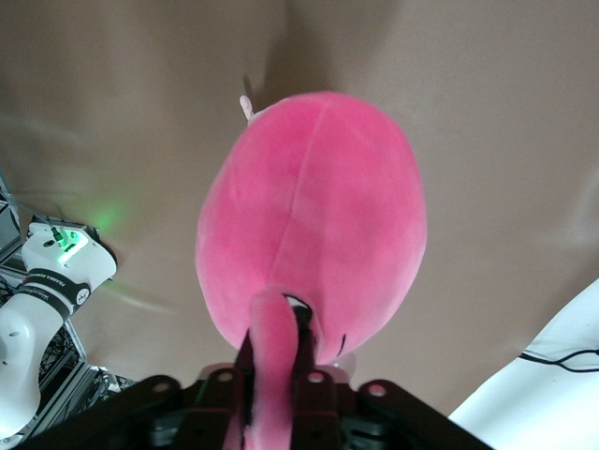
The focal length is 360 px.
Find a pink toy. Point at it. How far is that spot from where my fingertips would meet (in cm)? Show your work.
Where the fingertips would meet: pixel (279, 366), depth ≈ 16.4 cm
Pink toy: pixel (313, 216), depth ≈ 18.5 cm
Ahead = object depth − fingertip depth = 18.5 − 16.4 = 2.1 cm
Right of the fingertips ≈ 1.6 cm
Down from the fingertips ≈ -6.9 cm
Distance = √(ahead² + right² + down²) = √(2.1² + 1.6² + (-6.9)²) = 7.4 cm
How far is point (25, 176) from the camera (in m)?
0.774
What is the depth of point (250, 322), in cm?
14.8
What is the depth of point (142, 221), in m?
0.782
